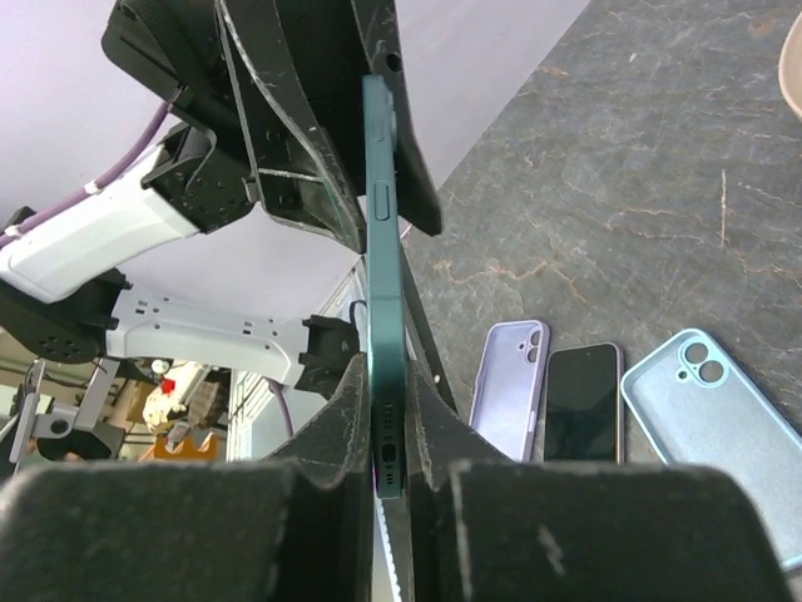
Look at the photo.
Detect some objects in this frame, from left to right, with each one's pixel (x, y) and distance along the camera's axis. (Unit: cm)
lavender phone case: [510, 374], 48.7 cm
black smartphone: [583, 420], 40.0 cm
light blue phone case: [693, 403], 34.2 cm

